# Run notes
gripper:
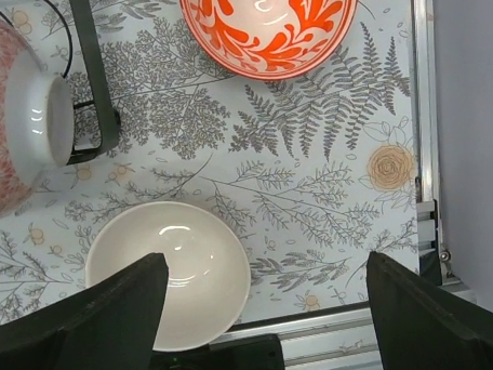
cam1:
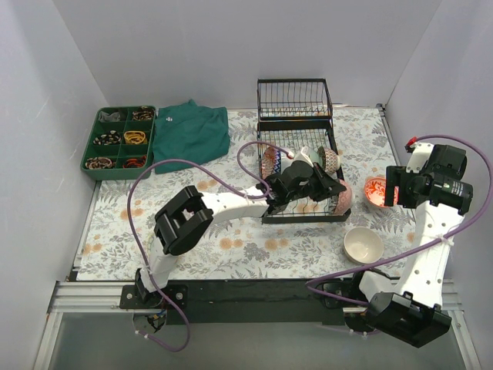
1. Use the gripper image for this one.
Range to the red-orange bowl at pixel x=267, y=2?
12.4 inches.
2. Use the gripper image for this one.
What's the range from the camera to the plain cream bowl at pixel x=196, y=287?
14.5 inches.
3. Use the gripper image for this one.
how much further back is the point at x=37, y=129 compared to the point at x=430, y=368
4.5 inches.
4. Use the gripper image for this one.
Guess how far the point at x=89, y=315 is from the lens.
3.5 inches.
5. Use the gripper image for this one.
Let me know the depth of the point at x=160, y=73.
13.3 inches.
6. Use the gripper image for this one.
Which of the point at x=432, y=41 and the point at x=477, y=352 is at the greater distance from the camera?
The point at x=432, y=41.
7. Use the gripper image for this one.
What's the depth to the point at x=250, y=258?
14.6 inches.
